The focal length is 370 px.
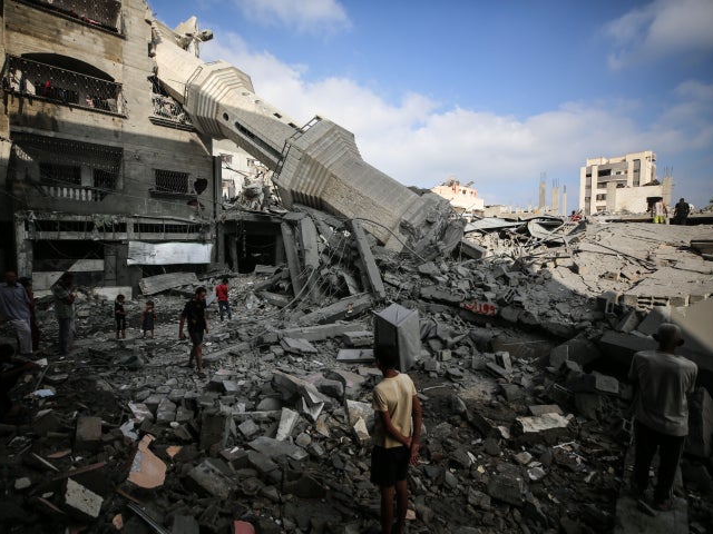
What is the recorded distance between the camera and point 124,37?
15487 mm

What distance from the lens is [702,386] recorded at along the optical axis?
15.1ft

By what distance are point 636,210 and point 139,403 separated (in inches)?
1183

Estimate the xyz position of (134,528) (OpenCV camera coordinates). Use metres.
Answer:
(-1.68, 1.98, 2.72)

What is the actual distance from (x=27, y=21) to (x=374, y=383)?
18609 millimetres

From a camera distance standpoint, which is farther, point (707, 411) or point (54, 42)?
point (54, 42)

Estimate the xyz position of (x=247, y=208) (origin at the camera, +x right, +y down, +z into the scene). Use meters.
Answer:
(-5.53, -2.97, 18.46)

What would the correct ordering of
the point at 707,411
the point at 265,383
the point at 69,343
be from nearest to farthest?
1. the point at 707,411
2. the point at 265,383
3. the point at 69,343

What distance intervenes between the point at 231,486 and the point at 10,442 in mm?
2354

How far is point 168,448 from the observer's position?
3.70 metres

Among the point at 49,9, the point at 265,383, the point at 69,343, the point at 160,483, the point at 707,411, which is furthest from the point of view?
the point at 49,9

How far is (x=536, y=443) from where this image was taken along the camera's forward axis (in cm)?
426

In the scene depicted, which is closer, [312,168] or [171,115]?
[312,168]

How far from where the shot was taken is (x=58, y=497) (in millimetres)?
2792

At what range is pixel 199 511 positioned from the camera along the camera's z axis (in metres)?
2.95

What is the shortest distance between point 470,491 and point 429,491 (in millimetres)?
383

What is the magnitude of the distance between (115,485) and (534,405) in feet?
16.1

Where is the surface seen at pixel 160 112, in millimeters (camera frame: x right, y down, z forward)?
(-9164, -7222, 16893)

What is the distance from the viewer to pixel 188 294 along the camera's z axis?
13748mm

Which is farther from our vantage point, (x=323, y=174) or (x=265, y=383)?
(x=323, y=174)

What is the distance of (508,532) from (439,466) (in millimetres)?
843

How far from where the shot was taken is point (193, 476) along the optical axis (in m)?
3.18

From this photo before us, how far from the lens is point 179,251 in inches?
604
